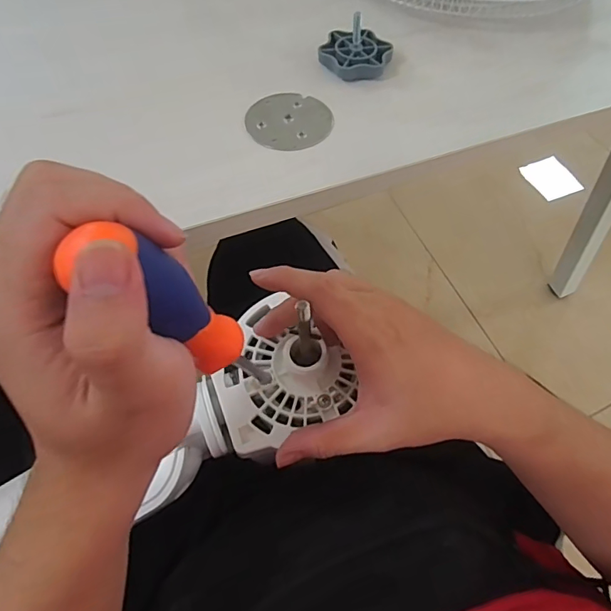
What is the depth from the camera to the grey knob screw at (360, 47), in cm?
47.4
